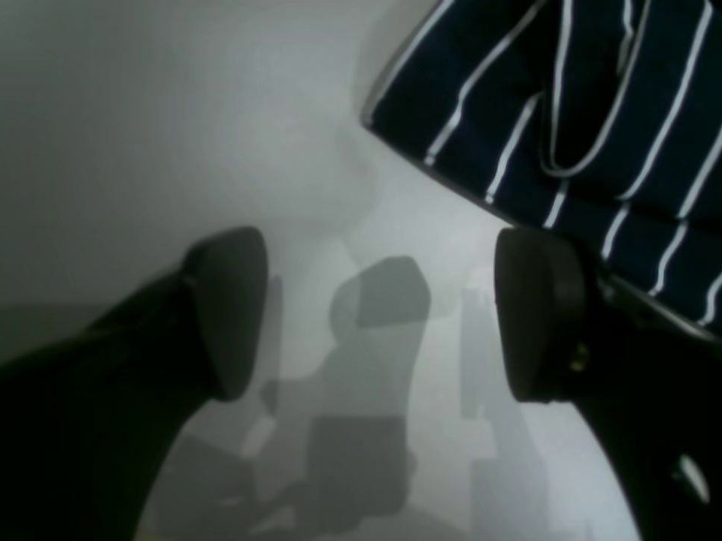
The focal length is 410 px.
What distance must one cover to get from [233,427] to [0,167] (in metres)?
0.105

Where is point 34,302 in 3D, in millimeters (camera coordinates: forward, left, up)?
(129, 98, -10)

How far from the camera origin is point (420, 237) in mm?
146

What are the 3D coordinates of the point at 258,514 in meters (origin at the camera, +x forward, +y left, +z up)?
(0.141, 0.035, -0.083)

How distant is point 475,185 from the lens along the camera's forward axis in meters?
0.145

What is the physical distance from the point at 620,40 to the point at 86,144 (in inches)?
7.03

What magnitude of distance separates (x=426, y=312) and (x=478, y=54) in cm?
9.2

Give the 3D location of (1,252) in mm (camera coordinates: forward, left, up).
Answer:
(127, 106, 5)

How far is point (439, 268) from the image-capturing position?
0.483 ft

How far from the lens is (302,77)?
0.136 metres

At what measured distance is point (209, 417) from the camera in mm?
138

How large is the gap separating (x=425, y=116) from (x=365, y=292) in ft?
0.211

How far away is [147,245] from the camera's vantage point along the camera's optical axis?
0.432ft

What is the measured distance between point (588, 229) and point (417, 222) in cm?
7.0

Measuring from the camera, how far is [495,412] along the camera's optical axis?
0.153 m

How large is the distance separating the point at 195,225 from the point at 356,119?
6.3 cm

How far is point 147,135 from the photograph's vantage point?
131 mm

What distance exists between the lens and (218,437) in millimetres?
139
